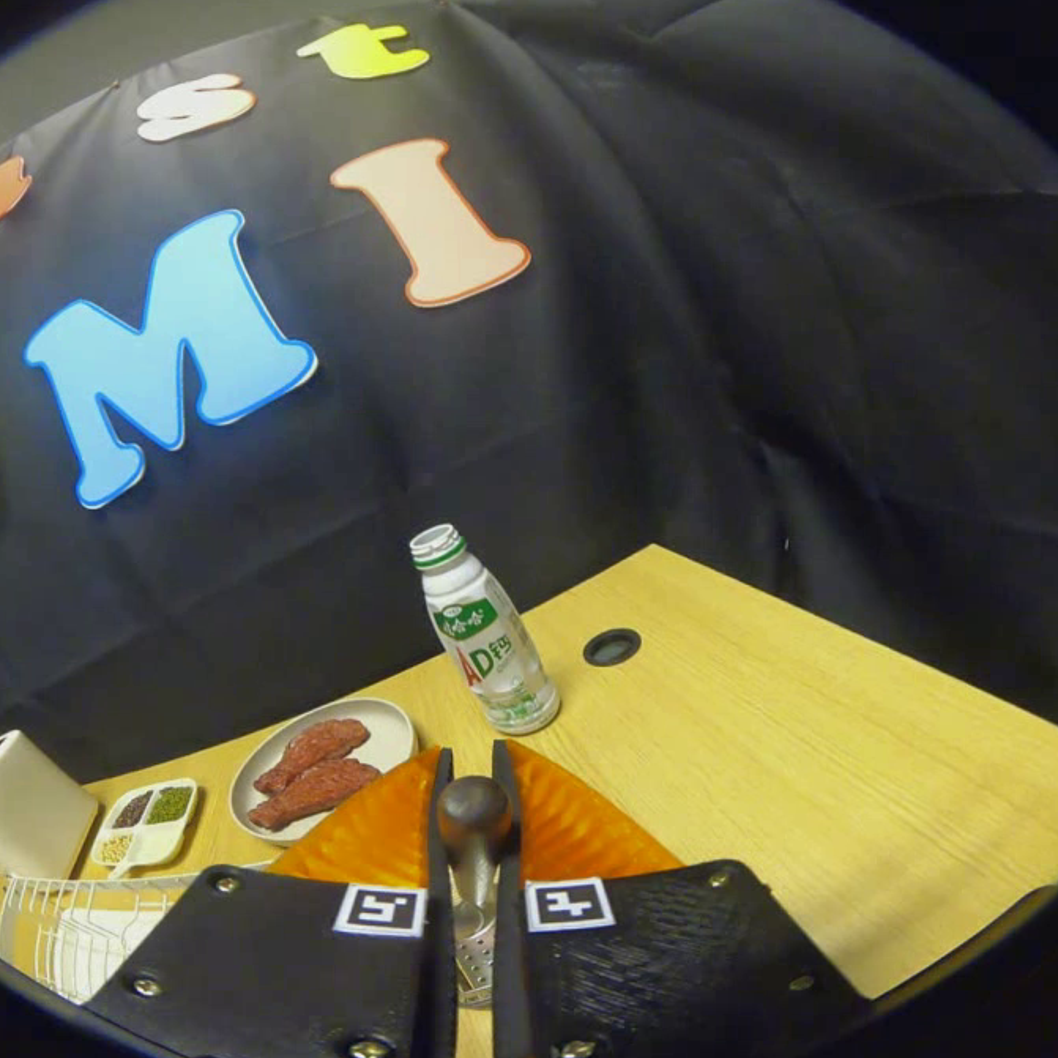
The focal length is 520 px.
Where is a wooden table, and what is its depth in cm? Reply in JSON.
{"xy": [839, 776], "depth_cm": 21.2}
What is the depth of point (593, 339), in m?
0.597
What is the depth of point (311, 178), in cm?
48.1
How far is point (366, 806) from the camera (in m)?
0.105
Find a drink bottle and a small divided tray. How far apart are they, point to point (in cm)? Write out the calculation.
Drink bottle: pixel (486, 634), depth ~ 35.3 cm
Small divided tray: pixel (147, 823), depth ~ 39.8 cm
Offset in the image plane ~ 46.2 cm
Depth offset = 39.8 - 35.3 = 4.5 cm
Total distance = sqrt(offset in the image plane**2 + depth offset**2) = sqrt(46.2**2 + 4.5**2) = 46.4 cm
